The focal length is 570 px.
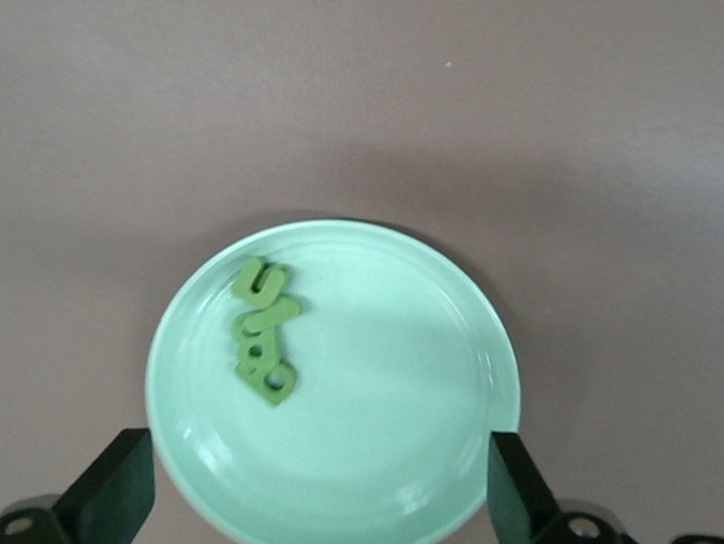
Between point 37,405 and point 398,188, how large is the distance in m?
0.25

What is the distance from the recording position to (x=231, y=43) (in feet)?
0.96

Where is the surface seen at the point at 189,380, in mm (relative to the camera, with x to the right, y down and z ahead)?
(-98, 61, 326)

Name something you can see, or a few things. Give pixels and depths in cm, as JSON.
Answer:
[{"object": "pale green plate", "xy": [441, 479], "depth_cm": 33.6}]

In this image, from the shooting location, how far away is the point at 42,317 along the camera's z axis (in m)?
0.33

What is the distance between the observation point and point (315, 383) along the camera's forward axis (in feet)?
1.09

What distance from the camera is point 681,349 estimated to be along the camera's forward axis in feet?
1.07

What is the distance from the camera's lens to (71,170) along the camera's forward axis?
0.31m

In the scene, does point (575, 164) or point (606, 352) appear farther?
point (606, 352)

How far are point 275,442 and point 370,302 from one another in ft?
0.34

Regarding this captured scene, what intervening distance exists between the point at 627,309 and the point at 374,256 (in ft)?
0.47

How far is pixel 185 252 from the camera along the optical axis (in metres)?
0.32

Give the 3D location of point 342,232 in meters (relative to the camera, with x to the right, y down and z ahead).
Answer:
(-0.010, -0.020, 0.295)

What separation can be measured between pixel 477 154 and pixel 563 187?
4.9cm

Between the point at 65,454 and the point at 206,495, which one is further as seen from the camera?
the point at 65,454

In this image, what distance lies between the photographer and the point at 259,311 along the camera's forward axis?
312mm

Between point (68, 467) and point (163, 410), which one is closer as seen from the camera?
point (163, 410)

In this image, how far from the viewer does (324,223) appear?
0.29 meters
